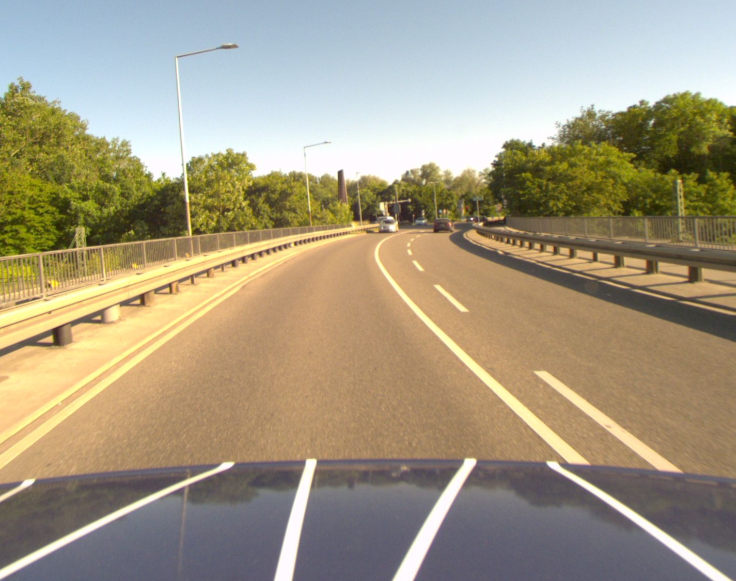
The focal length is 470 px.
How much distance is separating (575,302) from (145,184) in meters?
50.6

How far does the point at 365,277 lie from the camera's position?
1334cm

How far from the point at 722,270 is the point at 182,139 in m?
17.3

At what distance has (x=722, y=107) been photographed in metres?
64.7

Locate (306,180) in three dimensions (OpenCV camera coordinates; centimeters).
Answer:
(-590, -993, 4146)

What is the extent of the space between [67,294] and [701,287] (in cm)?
1280

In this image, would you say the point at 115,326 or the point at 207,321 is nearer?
the point at 115,326

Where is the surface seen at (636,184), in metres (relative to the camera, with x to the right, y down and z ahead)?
(30.59, -12.63, 57.79)

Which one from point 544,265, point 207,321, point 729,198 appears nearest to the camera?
point 207,321

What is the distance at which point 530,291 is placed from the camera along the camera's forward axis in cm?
1065

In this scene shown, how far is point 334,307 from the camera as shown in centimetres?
903

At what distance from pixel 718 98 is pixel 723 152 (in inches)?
414

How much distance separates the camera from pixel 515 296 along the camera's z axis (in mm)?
10064

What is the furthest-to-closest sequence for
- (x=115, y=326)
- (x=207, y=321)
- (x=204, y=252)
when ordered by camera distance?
(x=204, y=252)
(x=207, y=321)
(x=115, y=326)

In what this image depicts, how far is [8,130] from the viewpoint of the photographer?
52.0 m

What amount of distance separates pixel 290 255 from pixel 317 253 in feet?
7.46

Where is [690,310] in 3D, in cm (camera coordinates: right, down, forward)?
(519, 26, 857)

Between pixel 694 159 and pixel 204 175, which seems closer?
pixel 204 175

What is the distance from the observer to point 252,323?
777 centimetres

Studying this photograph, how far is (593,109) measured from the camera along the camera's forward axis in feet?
232

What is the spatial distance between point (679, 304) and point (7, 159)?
56307mm

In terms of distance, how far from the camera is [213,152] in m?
45.8
